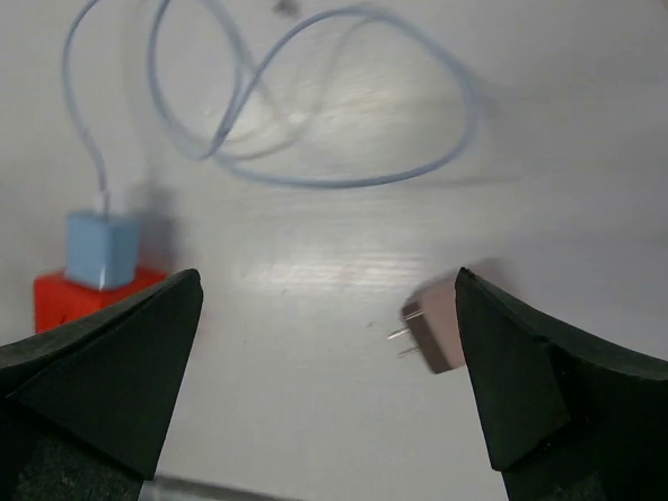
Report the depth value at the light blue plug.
271 mm.
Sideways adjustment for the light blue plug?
Left by 142 mm.
